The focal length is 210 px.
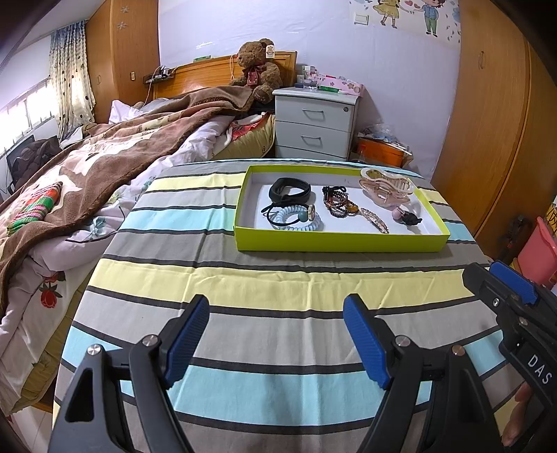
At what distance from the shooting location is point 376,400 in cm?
12.2

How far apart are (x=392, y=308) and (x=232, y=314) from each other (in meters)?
0.156

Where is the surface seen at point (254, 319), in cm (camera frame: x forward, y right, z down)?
(18.0, -1.9, 7.0)

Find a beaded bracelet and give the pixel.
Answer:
(338, 202)

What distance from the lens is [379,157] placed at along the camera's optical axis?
107.5 cm

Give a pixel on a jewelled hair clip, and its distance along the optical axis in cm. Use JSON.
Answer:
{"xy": [374, 220], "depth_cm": 27.1}

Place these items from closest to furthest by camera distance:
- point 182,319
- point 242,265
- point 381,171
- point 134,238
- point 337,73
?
point 182,319
point 242,265
point 134,238
point 381,171
point 337,73

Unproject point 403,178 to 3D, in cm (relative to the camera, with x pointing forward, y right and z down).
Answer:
(27.8, 19.8, -9.4)

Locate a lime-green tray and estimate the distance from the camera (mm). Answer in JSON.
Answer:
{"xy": [341, 242], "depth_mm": 222}

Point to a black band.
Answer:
[291,190]

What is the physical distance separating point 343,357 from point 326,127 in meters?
0.997

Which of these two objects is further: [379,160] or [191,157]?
[379,160]

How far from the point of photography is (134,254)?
9.01 inches

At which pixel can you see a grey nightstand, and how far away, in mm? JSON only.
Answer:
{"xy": [315, 122], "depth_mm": 902}

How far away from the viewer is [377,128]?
3.639 feet

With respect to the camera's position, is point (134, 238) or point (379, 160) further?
point (379, 160)

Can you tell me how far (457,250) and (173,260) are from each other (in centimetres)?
39.4

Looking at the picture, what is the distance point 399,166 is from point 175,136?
1181 mm

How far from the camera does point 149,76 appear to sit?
132.8cm

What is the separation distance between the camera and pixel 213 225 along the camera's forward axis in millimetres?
266

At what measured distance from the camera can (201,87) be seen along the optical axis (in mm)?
1361

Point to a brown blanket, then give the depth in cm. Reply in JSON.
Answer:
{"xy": [104, 157], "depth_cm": 56.1}

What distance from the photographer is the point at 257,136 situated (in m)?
0.940
